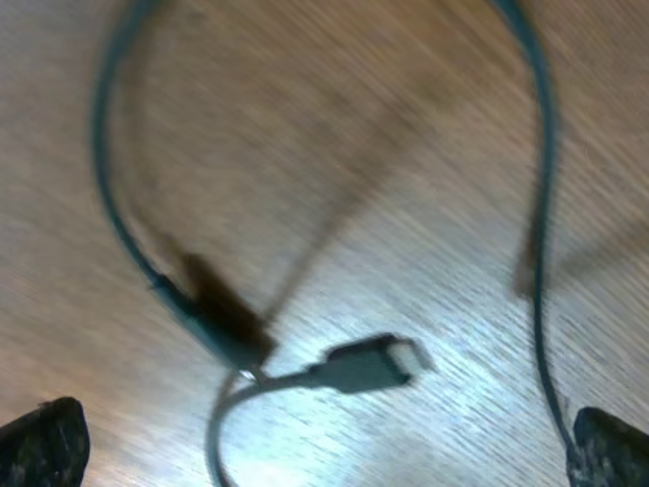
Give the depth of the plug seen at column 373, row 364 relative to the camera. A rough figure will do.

Depth: 17 centimetres.

